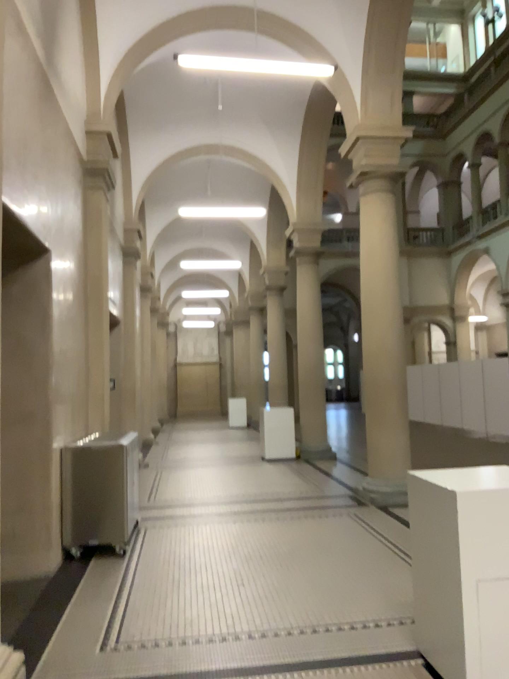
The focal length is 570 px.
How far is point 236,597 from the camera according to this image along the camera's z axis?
4.04m

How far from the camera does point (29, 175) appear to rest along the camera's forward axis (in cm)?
396

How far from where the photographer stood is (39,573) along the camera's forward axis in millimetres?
4305

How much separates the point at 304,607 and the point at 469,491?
5.53ft

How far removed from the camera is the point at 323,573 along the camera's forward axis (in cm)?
442

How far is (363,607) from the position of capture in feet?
12.3

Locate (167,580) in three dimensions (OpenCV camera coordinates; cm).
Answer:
(-68, 188, 439)

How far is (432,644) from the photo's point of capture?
2889 millimetres

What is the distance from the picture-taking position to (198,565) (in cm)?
472

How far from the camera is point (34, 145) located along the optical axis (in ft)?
12.8

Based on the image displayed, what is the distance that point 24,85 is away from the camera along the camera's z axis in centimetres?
334

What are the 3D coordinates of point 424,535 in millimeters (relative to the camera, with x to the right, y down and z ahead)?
(874, 1027, 2945)

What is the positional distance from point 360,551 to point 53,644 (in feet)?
8.58

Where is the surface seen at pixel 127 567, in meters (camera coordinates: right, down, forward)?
(-1.07, 1.92, 4.73)
